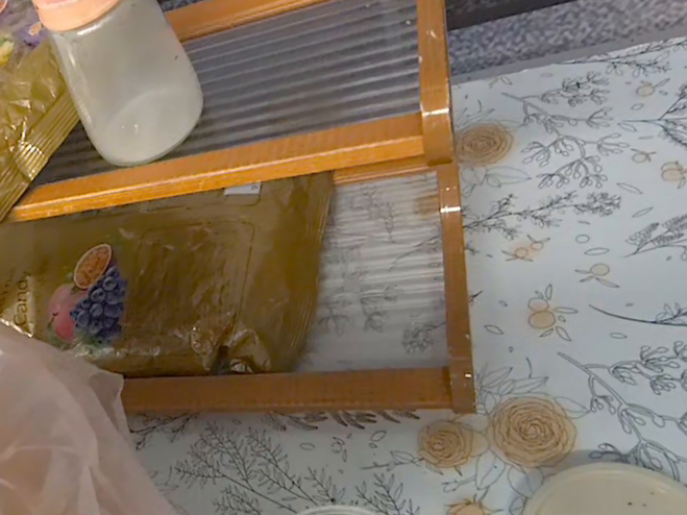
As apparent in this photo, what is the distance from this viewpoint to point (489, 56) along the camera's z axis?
24.34 inches

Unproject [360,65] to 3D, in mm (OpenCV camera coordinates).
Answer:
(3, -87, 373)

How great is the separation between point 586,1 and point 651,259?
21.0cm

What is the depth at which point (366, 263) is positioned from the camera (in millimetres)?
498

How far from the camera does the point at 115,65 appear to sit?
1.071 feet

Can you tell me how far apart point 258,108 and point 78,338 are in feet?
0.63

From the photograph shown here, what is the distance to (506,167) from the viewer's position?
1.746ft

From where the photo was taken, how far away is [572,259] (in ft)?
1.57

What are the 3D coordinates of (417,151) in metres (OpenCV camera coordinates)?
(0.026, -0.042, 0.334)

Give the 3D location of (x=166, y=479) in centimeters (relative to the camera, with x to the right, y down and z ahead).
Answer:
(-10.8, 13.0, 42.5)

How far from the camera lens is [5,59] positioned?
1.224ft

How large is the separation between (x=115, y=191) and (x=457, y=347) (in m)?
0.19

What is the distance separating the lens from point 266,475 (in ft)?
1.36

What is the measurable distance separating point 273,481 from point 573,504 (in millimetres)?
145

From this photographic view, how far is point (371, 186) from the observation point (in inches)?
21.12

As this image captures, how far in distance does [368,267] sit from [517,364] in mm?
106

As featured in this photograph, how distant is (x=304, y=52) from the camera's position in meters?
0.39
